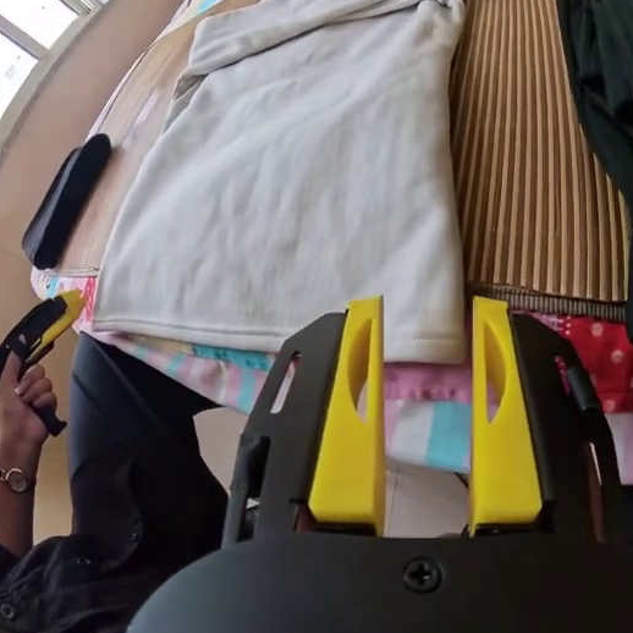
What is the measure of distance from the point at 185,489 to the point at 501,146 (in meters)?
0.640

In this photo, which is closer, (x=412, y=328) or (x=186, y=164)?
(x=412, y=328)

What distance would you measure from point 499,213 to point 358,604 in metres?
0.278

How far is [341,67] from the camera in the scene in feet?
1.314

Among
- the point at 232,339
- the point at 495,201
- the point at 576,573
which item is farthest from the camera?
the point at 232,339

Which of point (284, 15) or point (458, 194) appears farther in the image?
point (284, 15)

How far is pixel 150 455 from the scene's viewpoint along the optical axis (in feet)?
1.736

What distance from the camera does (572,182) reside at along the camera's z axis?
21.0cm

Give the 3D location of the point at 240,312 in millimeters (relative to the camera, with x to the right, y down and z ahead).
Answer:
(-84, -5, 380)

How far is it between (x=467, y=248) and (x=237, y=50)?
623 mm

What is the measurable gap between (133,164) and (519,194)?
2.655 feet

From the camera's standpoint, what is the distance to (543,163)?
22.6 cm

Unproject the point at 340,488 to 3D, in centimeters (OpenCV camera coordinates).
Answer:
(0.3, 3.5, 6.5)

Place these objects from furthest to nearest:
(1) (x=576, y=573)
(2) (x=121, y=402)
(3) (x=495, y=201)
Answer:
(2) (x=121, y=402), (3) (x=495, y=201), (1) (x=576, y=573)

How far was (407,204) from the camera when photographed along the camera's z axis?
0.931 feet

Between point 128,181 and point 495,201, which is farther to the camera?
point 128,181

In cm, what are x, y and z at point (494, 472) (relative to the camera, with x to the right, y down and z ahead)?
(3.5, 3.3, 5.9)

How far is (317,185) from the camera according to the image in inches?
13.97

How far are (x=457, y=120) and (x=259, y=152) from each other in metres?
0.259

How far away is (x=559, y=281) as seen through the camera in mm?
204

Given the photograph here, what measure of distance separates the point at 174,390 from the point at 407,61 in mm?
638

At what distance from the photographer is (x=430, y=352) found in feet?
0.797

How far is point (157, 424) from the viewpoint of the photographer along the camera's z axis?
1.874ft
